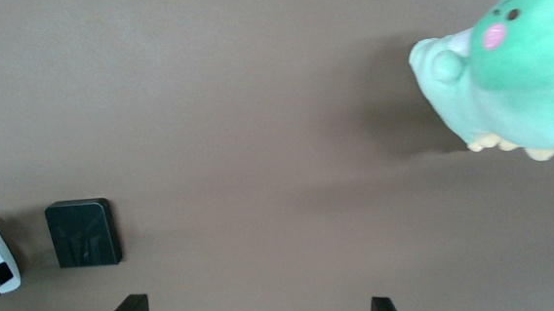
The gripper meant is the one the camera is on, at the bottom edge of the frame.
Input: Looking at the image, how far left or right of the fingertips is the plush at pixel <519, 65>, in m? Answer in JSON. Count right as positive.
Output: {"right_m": 0.168}
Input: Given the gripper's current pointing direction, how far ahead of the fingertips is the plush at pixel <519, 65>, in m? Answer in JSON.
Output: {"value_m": 0.101}
